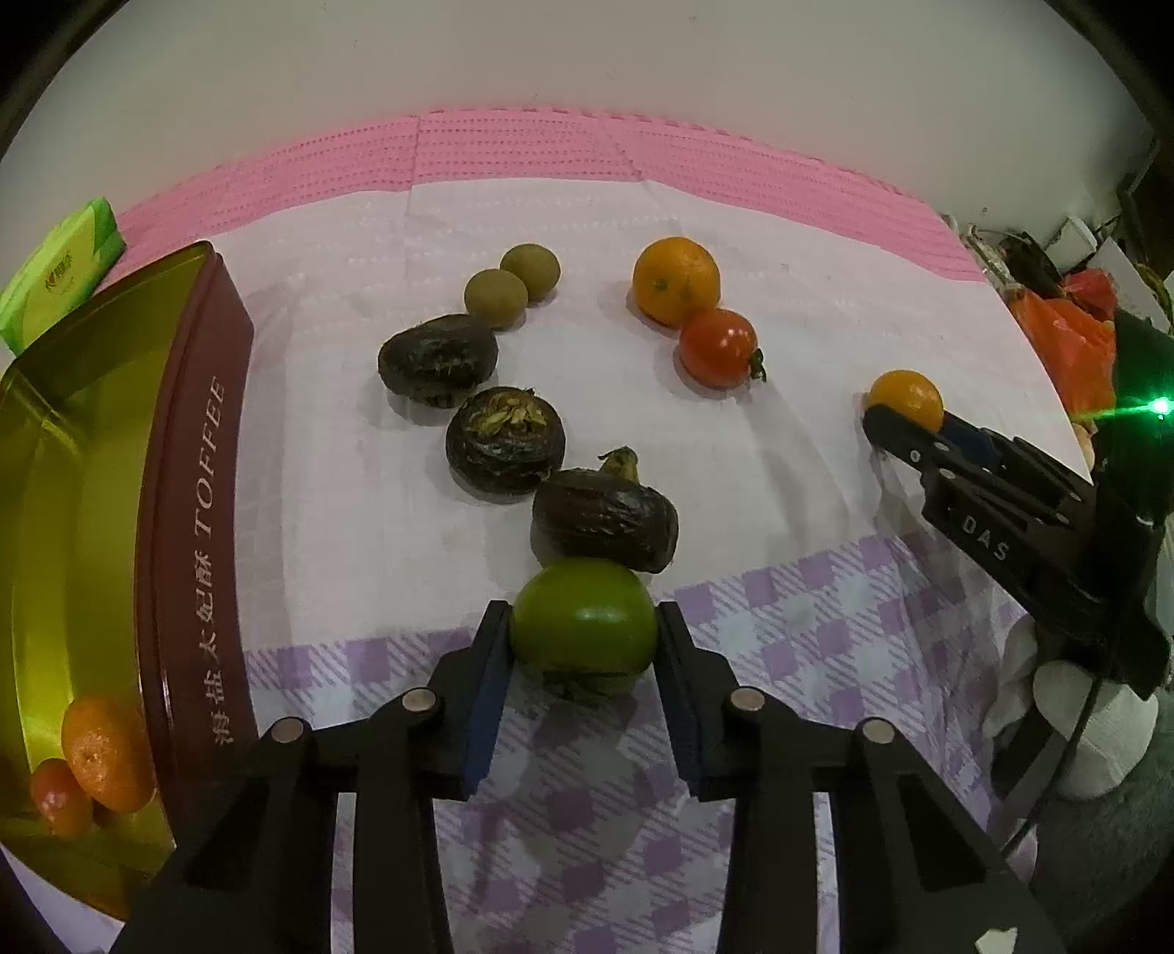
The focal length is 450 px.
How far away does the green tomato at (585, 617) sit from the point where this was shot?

99 millimeters

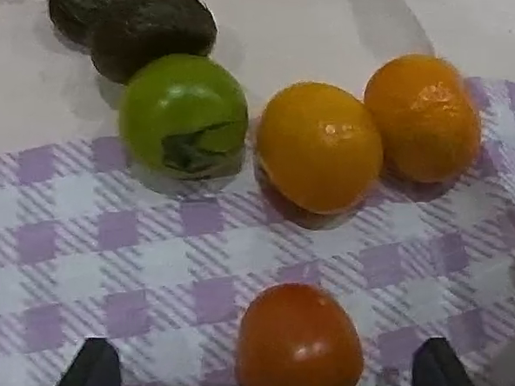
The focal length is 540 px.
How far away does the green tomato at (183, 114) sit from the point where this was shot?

140 millimeters

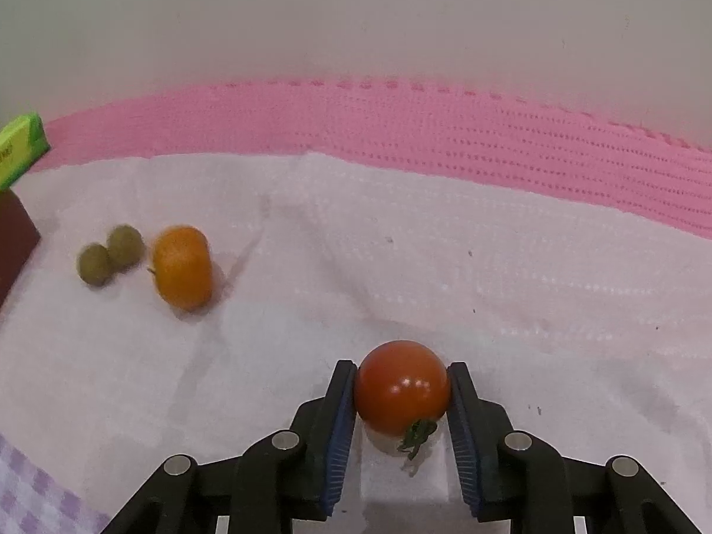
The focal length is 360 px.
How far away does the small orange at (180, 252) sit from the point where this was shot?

139 millimeters

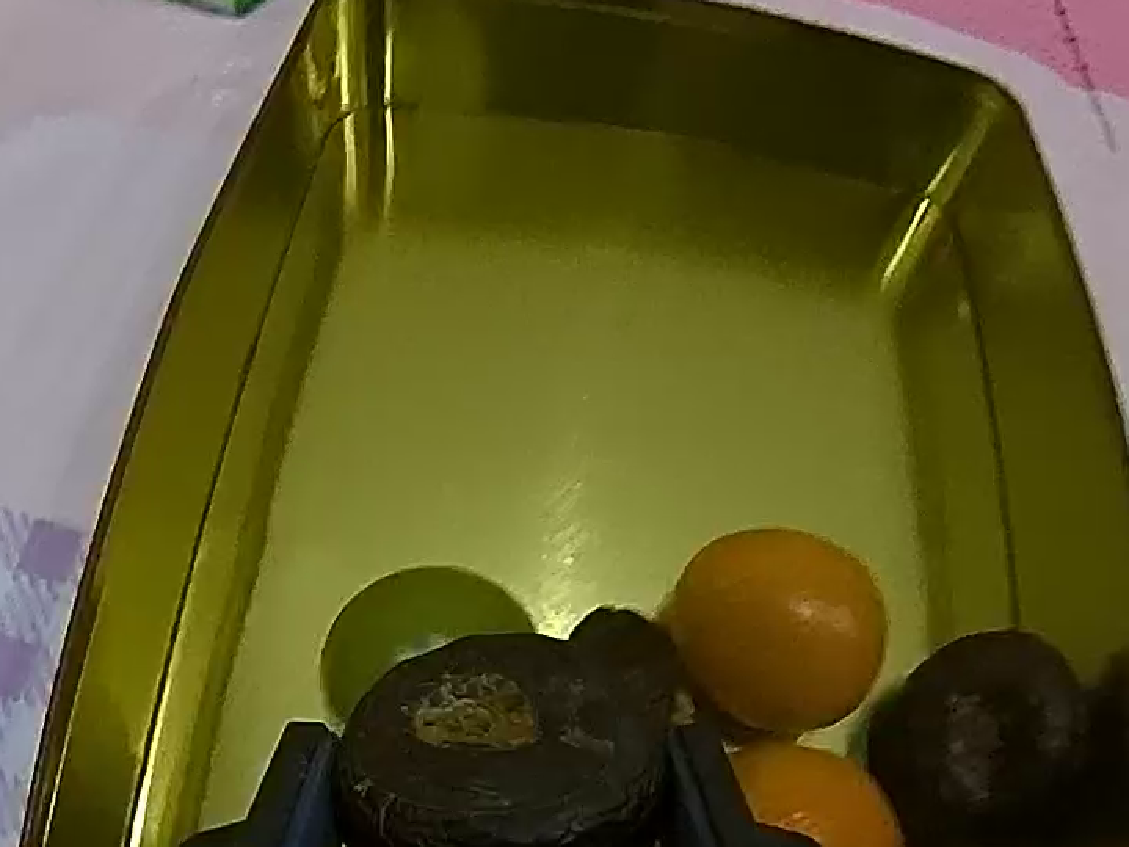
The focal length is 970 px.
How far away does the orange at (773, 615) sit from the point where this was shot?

159 millimeters

